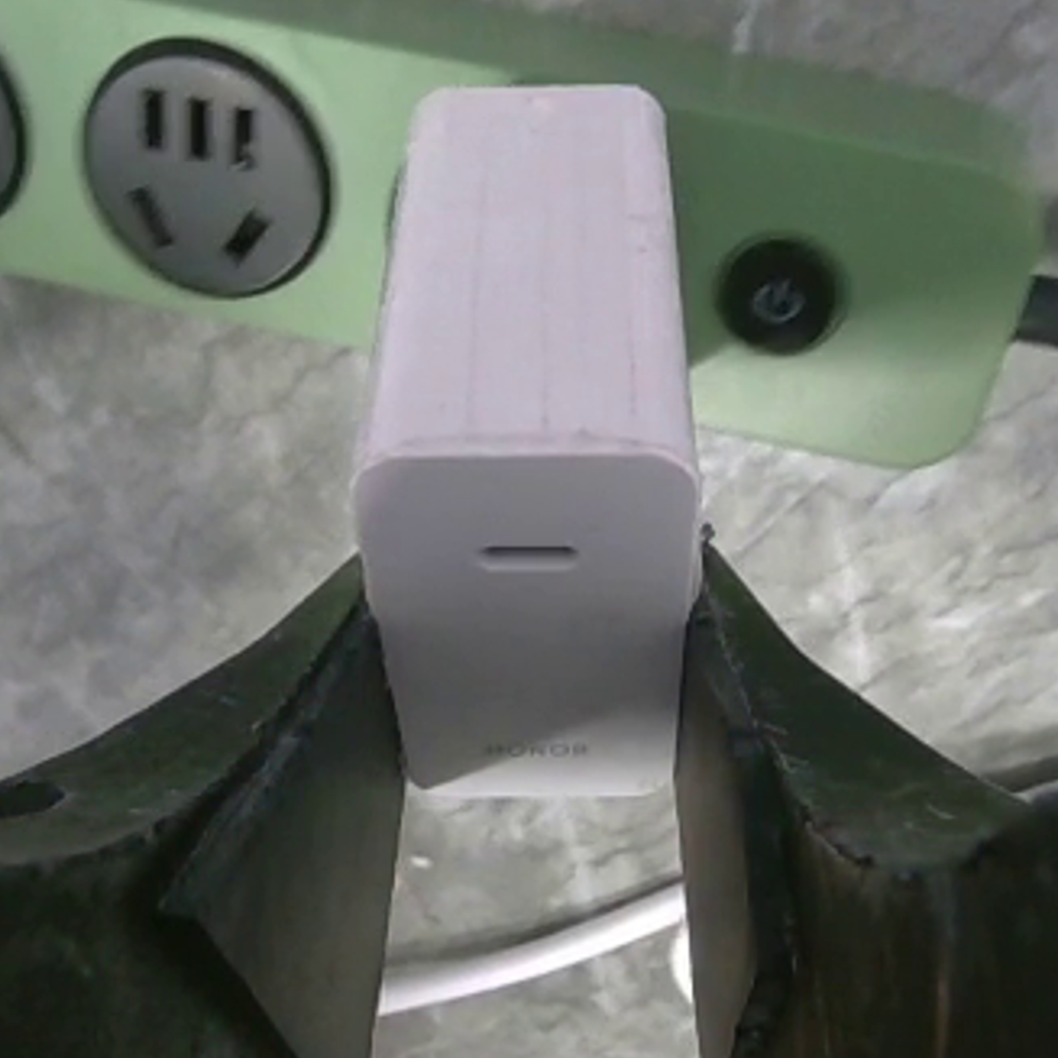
1. For a time-of-flight sensor at the lens, would the green power strip or the white plug block @ x=532, y=461 return its echo earlier? Answer the green power strip or the white plug block @ x=532, y=461.
the white plug block
2. In the camera image, which way should you not move to go from the green power strip toward the white plug block @ x=532, y=461, left or right?
right
3. Listing them left to right as the camera sees them, which should I name first, the green power strip or the white plug block @ x=532, y=461?
the white plug block
